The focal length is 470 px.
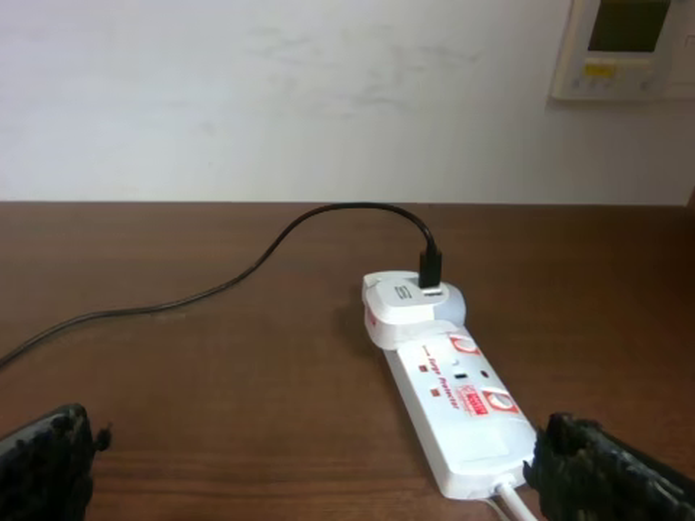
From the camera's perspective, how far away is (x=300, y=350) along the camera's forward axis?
0.370 metres

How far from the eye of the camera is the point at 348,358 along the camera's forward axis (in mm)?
366

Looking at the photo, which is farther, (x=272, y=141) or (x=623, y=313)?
(x=272, y=141)

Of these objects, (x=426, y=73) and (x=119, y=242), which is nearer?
(x=119, y=242)

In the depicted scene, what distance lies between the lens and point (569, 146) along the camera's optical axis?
24.69 inches

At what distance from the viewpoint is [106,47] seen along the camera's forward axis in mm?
504

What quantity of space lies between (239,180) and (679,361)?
49.1cm

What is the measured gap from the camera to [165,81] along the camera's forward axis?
530 mm

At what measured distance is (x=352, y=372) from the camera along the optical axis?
1.156 ft

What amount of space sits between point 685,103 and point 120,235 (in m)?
0.713

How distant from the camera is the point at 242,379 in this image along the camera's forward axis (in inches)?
13.33

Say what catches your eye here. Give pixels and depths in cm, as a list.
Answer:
- wall panel [637, 44]: 56.4 cm

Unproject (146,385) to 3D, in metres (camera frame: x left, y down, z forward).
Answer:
(0.143, 0.089, 0.326)

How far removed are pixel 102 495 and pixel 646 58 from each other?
0.694 metres

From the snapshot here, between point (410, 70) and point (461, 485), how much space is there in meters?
0.457

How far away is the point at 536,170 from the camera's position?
0.638m

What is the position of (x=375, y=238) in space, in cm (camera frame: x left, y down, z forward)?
(-3.2, -2.6, 54.5)

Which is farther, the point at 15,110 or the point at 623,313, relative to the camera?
the point at 15,110
